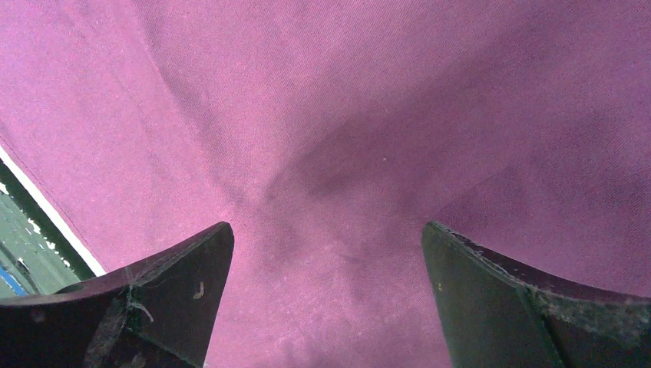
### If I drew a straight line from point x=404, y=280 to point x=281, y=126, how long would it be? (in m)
Around 0.098 meters, point to point.

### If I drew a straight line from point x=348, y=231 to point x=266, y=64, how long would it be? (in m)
Around 0.088 meters, point to point.

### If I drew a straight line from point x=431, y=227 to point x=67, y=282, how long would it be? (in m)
Around 0.256 meters, point to point.

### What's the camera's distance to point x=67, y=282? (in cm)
It's 23.6 centimeters away.

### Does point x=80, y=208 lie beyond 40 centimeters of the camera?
No.

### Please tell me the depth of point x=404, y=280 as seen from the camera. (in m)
Around 0.167 meters.

